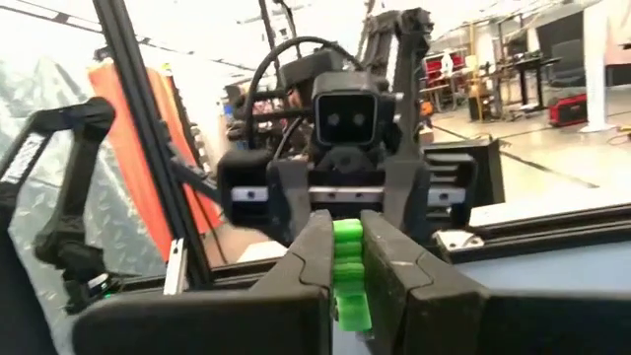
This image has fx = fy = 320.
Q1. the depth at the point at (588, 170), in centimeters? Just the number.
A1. 275.5

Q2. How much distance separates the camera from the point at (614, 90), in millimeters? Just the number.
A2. 3966

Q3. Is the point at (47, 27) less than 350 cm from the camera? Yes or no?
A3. yes

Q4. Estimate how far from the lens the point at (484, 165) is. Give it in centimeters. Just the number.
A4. 218.1

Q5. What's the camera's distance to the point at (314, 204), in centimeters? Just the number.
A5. 23.0

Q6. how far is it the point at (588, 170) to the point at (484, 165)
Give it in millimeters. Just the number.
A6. 1342

